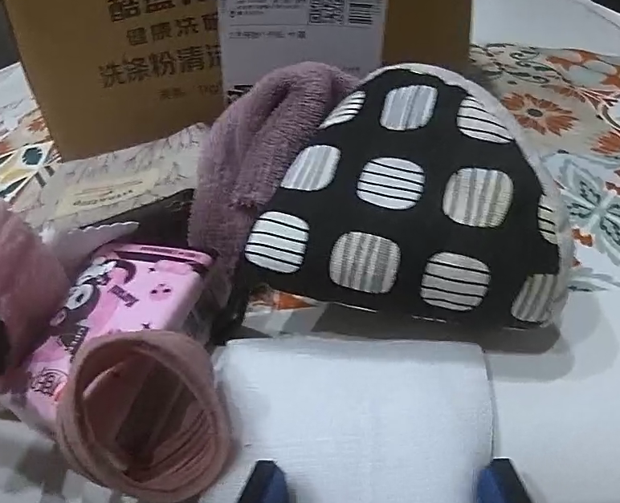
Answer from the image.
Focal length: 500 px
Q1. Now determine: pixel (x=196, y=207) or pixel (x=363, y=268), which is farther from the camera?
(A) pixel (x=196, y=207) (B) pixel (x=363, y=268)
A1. A

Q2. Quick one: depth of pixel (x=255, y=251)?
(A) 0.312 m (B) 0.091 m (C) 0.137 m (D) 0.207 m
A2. C

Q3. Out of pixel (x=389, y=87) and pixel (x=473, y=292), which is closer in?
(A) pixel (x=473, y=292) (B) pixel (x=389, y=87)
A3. A

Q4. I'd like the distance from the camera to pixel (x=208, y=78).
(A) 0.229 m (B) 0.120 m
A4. A

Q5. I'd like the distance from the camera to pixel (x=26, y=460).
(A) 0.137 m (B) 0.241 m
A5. A

